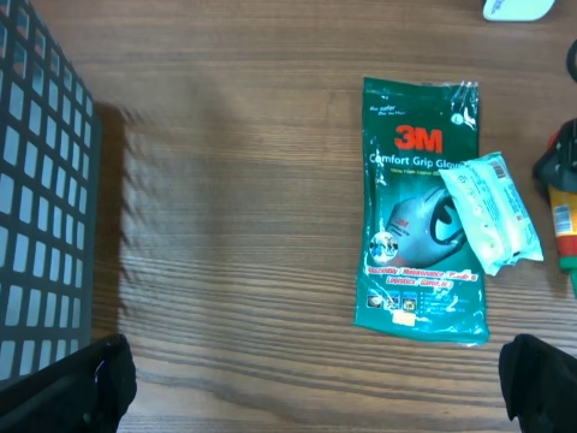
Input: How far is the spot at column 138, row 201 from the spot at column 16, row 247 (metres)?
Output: About 0.176 metres, straight-line.
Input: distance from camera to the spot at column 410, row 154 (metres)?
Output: It's 0.433 metres away.
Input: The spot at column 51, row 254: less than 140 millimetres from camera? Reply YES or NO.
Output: NO
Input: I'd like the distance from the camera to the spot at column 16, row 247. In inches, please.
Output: The camera is 11.2 inches from the spot at column 16, row 247.
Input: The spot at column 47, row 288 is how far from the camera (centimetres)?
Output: It's 32.4 centimetres away.
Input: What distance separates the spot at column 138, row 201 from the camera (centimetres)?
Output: 45.5 centimetres, roughly.
